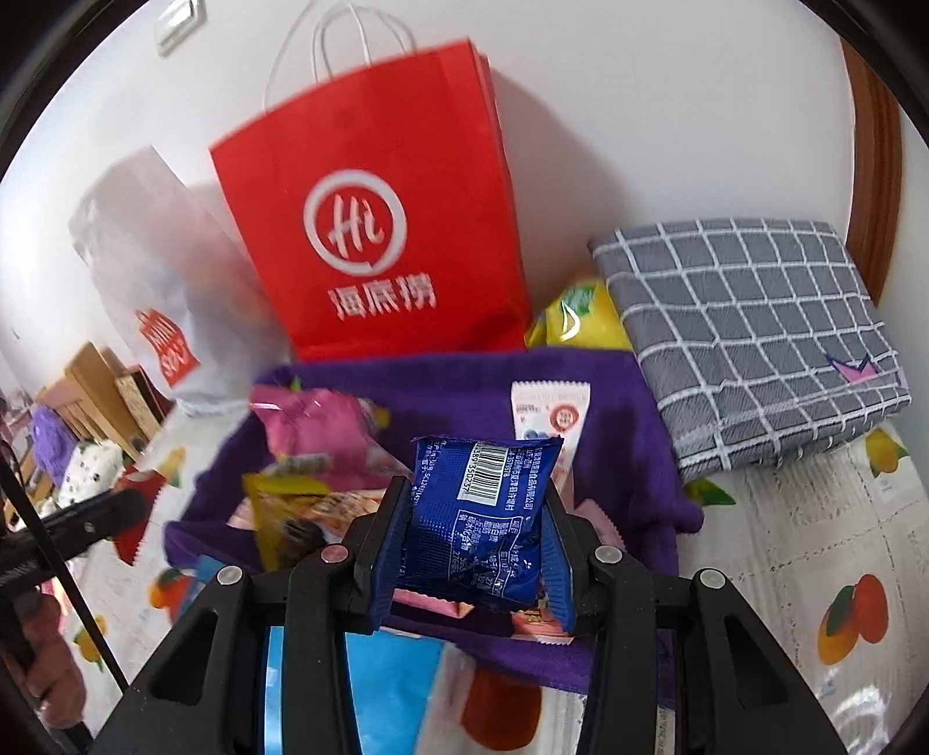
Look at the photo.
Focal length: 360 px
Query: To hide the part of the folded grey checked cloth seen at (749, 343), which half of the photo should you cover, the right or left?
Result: right
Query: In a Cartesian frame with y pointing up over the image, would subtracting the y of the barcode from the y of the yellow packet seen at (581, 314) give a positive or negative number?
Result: positive
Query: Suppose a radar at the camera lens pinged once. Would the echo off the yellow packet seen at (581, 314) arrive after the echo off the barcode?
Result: yes
